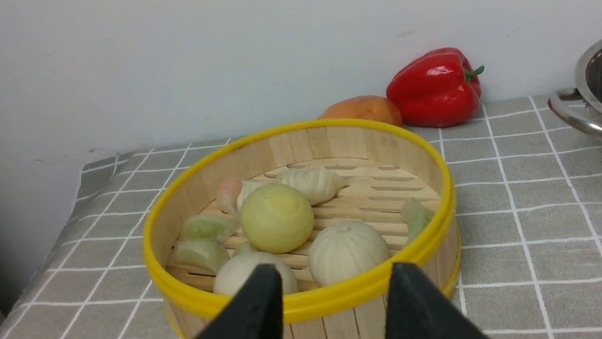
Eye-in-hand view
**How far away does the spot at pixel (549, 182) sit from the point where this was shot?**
Approximately 0.423 meters.

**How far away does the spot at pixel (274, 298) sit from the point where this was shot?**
Approximately 0.099 meters.

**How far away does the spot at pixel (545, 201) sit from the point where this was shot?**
Approximately 0.404 meters.

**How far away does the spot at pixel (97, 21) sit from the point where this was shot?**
Approximately 0.571 meters.

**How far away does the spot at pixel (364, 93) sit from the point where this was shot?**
Approximately 0.581 meters.

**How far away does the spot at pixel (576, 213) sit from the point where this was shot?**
Approximately 0.385 meters.

